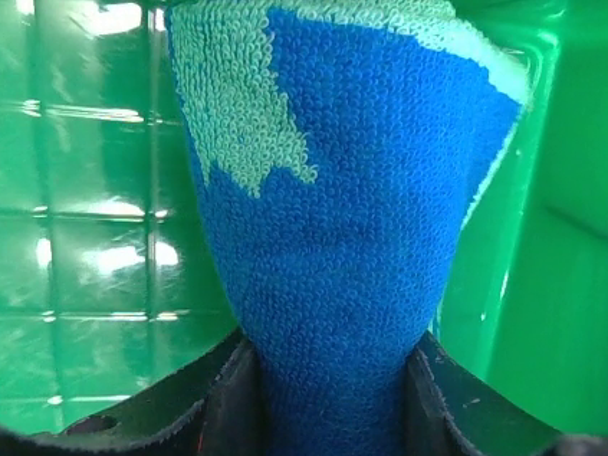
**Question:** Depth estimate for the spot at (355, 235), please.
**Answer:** I'd say 10 cm.

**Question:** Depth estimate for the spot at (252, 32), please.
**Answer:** I'd say 9 cm.

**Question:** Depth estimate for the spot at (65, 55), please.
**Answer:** I'd say 14 cm.

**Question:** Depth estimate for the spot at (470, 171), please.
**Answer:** I'd say 11 cm.

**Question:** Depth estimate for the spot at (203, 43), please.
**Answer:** I'd say 10 cm.

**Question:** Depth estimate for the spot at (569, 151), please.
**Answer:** I'd say 15 cm.

